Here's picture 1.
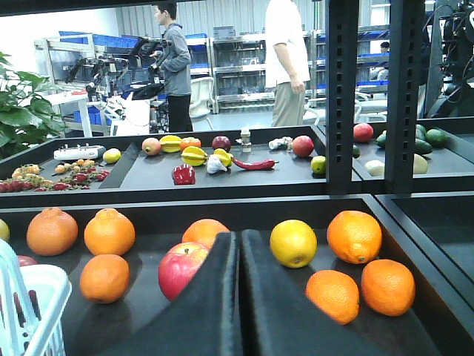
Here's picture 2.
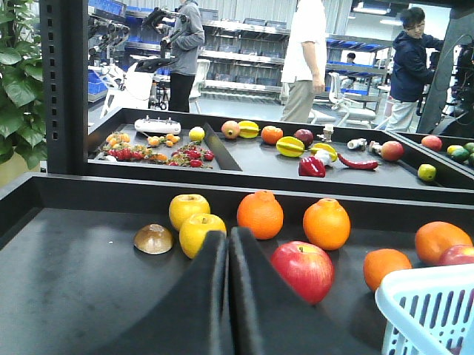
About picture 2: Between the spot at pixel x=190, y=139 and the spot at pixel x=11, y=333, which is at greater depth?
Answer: spot at pixel x=190, y=139
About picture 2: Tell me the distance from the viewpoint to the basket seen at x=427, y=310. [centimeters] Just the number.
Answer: 40.4
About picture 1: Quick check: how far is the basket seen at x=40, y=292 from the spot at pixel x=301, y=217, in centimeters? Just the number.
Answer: 55.4
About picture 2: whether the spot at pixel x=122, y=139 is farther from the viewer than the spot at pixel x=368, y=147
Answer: No
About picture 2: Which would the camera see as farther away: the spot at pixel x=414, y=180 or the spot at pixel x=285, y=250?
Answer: spot at pixel x=414, y=180
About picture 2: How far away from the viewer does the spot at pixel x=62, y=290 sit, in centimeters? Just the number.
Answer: 55.2
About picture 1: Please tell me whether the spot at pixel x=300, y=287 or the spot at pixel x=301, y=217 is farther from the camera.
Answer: spot at pixel x=301, y=217
